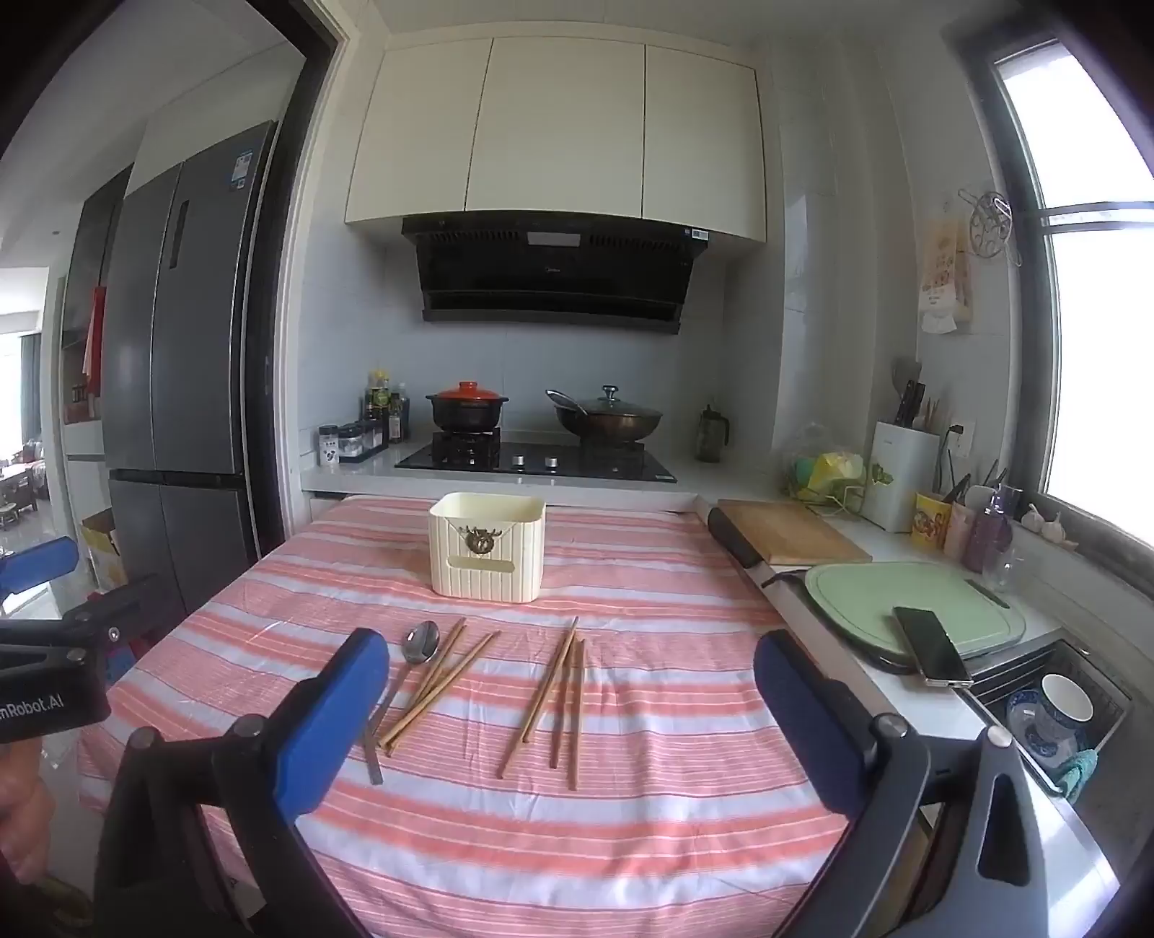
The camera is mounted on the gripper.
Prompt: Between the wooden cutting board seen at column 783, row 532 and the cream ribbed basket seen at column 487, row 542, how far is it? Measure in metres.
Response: Approximately 0.533 meters.

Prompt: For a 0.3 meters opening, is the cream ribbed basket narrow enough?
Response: Yes.

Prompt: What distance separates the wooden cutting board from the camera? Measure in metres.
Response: Approximately 0.755 meters.

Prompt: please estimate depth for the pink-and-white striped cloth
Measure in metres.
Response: Approximately 0.278 meters.

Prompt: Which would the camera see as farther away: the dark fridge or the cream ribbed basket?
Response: The dark fridge.

